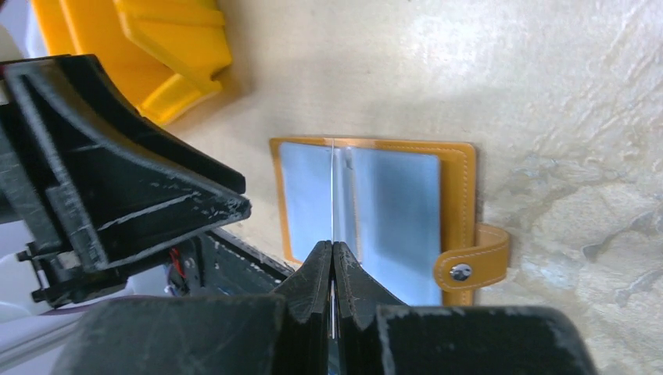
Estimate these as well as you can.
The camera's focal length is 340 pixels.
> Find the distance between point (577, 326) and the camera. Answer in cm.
15.3 centimetres.
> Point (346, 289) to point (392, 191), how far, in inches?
4.4 inches.
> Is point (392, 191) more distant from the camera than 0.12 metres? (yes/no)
Yes.
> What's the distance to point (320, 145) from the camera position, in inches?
9.1 inches.
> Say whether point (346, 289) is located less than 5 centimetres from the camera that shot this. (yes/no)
No.
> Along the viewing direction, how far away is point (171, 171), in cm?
17.7 centimetres.
